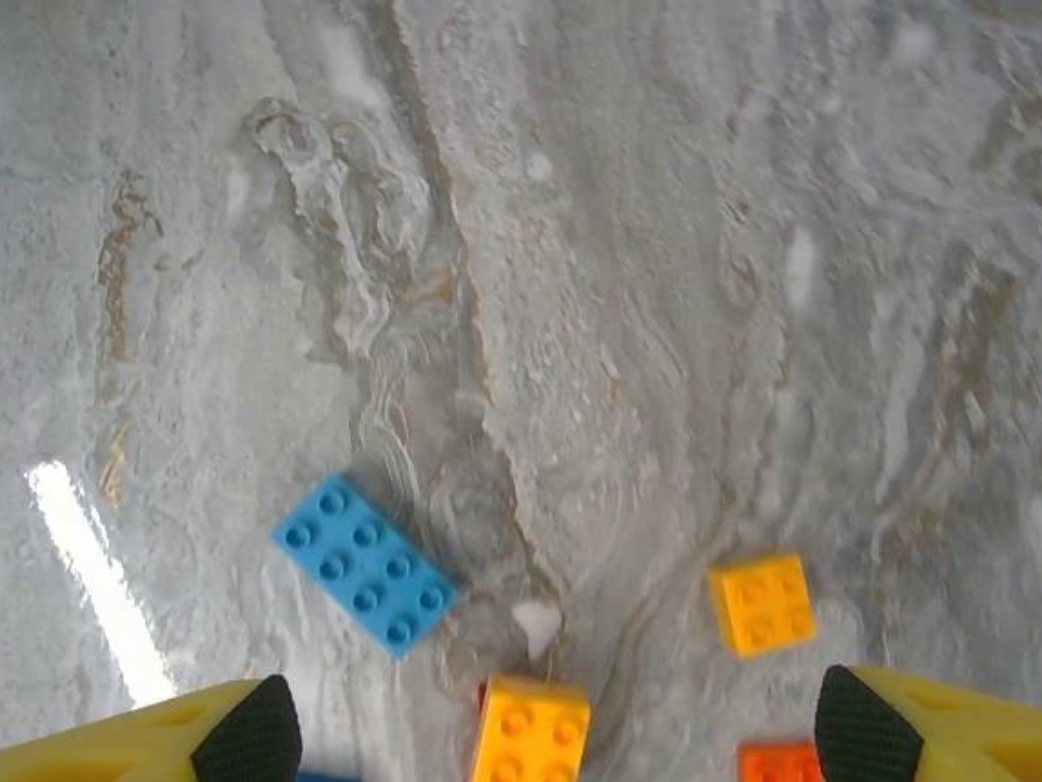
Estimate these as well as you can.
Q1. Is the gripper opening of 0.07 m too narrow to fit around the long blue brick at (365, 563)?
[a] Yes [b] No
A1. b

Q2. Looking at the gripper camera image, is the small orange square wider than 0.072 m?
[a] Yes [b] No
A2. b

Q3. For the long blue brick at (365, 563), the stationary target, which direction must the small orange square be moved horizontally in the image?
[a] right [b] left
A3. b

